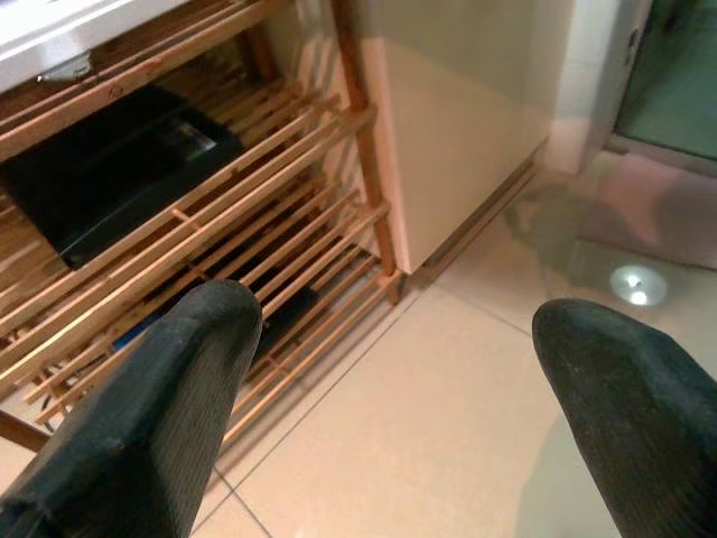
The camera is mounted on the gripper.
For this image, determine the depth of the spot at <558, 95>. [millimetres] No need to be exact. 1018
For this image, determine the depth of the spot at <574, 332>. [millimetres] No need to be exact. 84
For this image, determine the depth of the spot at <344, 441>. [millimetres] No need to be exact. 790
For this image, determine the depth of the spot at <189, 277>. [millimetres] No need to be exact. 616
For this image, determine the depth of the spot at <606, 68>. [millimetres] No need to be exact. 932
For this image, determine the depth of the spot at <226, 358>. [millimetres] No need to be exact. 82
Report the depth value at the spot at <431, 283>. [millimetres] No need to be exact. 954
